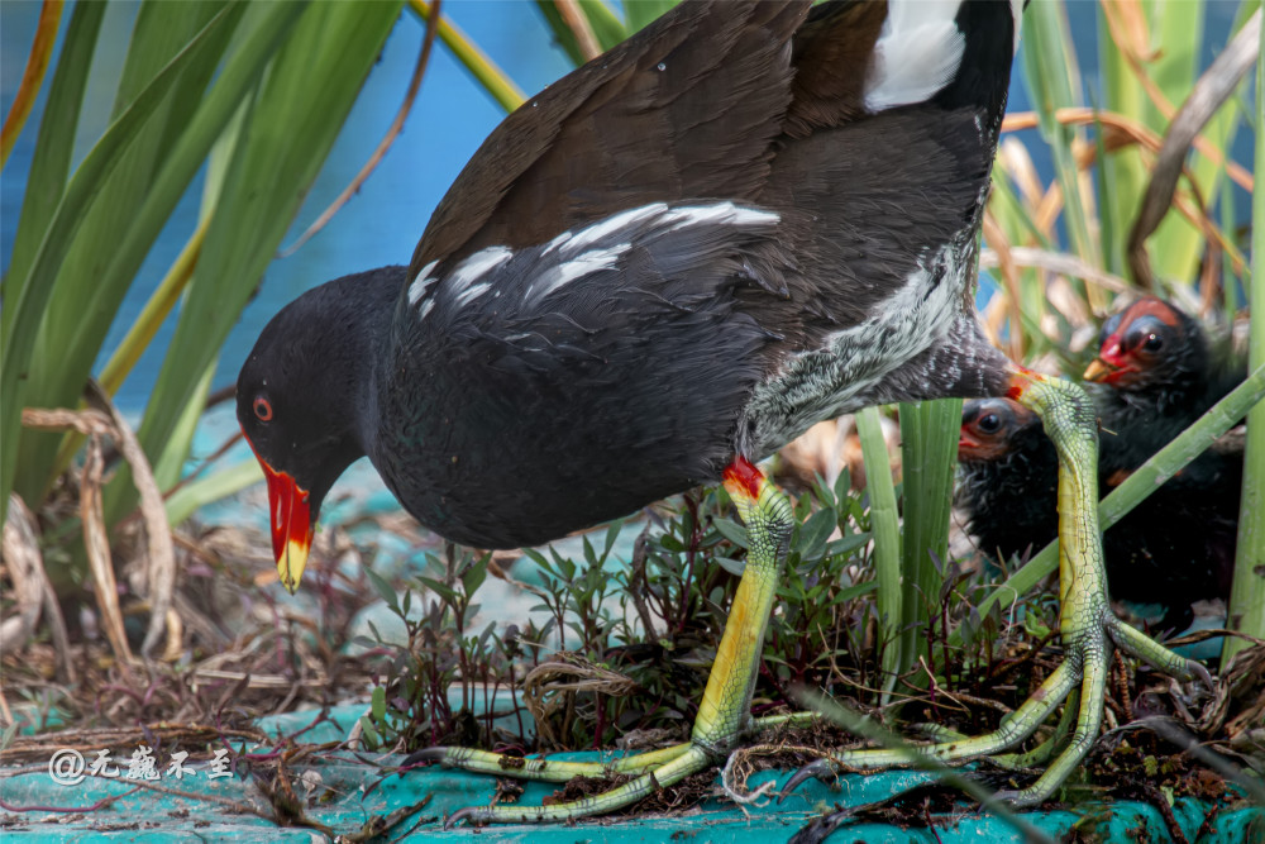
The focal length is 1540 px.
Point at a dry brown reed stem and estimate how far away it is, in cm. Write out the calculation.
Location: (95, 520)
Endpoints: (87, 389), (166, 654)
Size in pixels = sqrt((166 - 87)**2 + (654 - 389)**2) = 277 px
Real size ~ 7.5 cm
Depth = focal length * real size / size in pixels = 1540 * 7.5 / 277 = 41.7 cm
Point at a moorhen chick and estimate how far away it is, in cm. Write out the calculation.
Location: (1130, 543)
Endpoints: (958, 452), (1231, 568)
Size in pixels = sqrt((1231 - 958)**2 + (568 - 452)**2) = 297 px
Real size ~ 7.3 cm
Depth = focal length * real size / size in pixels = 1540 * 7.3 / 297 = 37.9 cm
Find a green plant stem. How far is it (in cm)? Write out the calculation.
Location: (884, 534)
Endpoints: (872, 408), (894, 676)
Size in pixels = sqrt((894 - 872)**2 + (676 - 408)**2) = 269 px
Real size ~ 5.6 cm
Depth = focal length * real size / size in pixels = 1540 * 5.6 / 269 = 32.1 cm
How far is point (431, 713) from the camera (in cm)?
32.1
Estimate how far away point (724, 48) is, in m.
0.273
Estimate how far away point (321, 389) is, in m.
0.315
